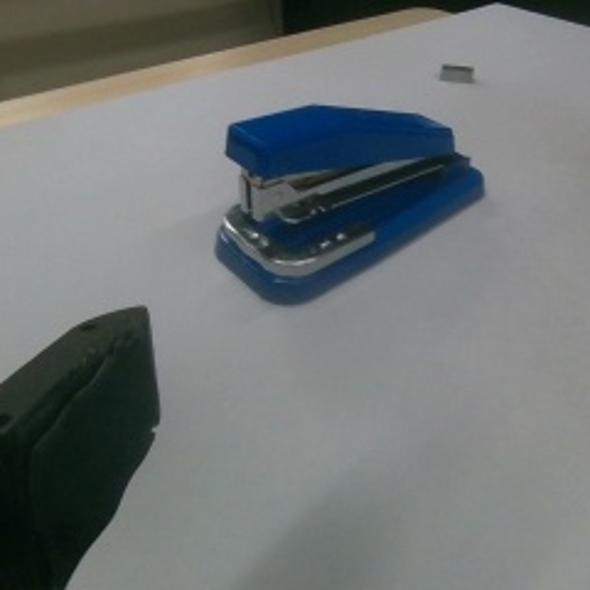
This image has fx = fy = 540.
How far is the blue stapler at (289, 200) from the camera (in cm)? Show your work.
Actual span ≈ 10.8 cm
Endpoints: (217, 245), (425, 119)
Span in pixels = √((425 − 217)² + (245 − 119)²) = 243 px
Distance from the camera = focal length × actual span ÷ span in pixels = 540 × 10.8 ÷ 243 = 24.0 cm
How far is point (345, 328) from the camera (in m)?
0.20
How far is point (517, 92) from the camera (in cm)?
38.1
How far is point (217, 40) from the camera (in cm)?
155.8
